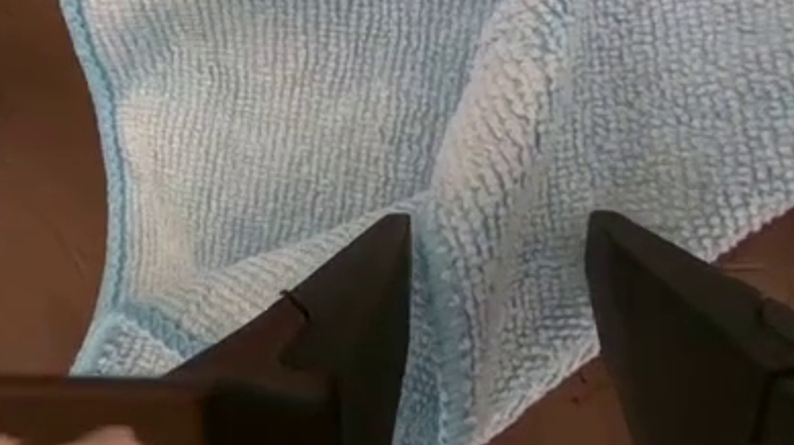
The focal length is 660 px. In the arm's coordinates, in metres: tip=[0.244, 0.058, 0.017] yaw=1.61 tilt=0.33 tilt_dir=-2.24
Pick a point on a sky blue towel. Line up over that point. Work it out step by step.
Sky blue towel: pixel (492, 192)
Going straight down, the gripper lands at: (500, 233)
Gap right in the image ≈ -0.002 m
Gap up in the image ≈ 0.006 m
Image right, in the arm's axes = (cos(yaw), sin(yaw)) = (cos(1.61), sin(1.61)) = (-0.039, 0.999)
Image up, in the arm's axes = (-sin(yaw), cos(yaw)) = (-0.999, -0.039)
Move = gap right * image right + gap up * image up = -0.002 * (-0.039, 0.999) + 0.006 * (-0.999, -0.039) = (-0.006, -0.002) m
Goal = tip + move = (0.244, 0.058) + (-0.006, -0.002) = (0.238, 0.056) m
Length of the move = sqrt((-0.006)^2 + (-0.002)^2) = 0.006 m
Already lined up (within 0.02 m)? 0.006 < 0.02, so yes
